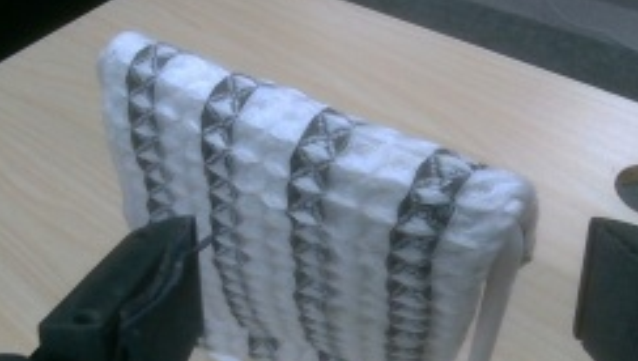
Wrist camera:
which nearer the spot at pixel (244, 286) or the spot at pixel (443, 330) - The spot at pixel (443, 330).
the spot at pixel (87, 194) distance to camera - 0.425 metres.
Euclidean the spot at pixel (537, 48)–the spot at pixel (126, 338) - 1.639 metres.
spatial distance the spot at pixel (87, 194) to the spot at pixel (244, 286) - 0.256 metres.
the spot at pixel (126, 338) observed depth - 0.068 metres.
